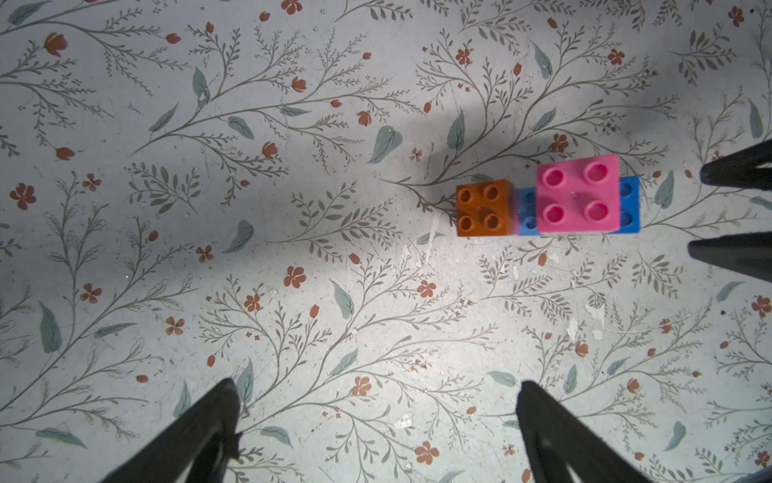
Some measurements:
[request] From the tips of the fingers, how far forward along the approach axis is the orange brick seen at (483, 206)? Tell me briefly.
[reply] Approx. 10.1 cm.
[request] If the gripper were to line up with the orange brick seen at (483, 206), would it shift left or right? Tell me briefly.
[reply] Looks like right.
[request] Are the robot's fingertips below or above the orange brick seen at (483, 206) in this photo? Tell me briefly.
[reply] In the photo, the robot's fingertips are below the orange brick seen at (483, 206).
